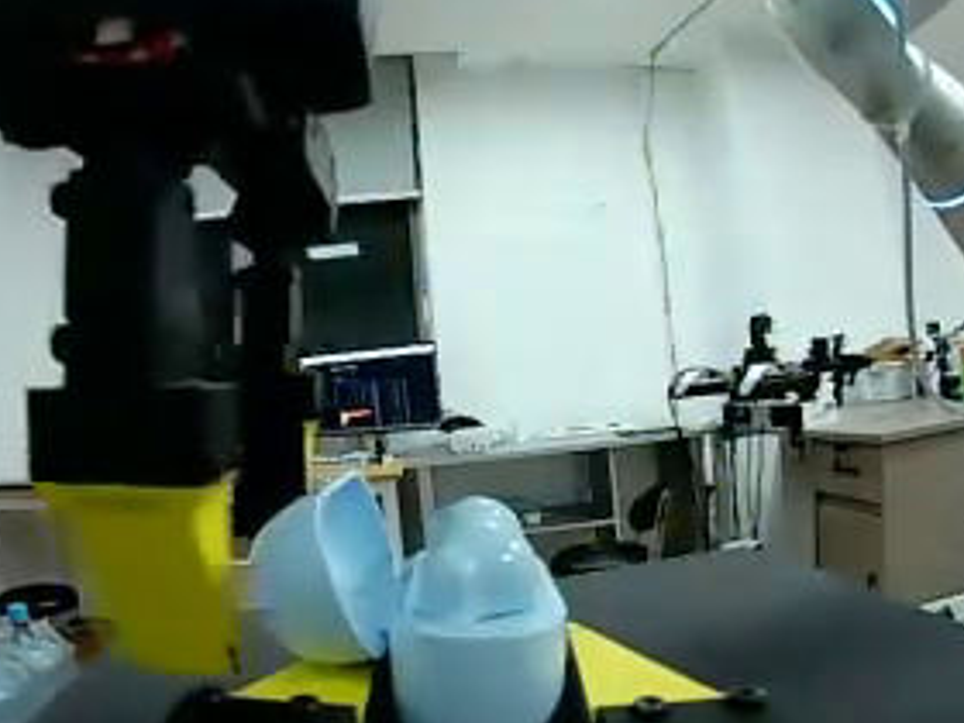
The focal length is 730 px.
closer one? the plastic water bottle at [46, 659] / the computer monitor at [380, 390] The plastic water bottle is nearer.
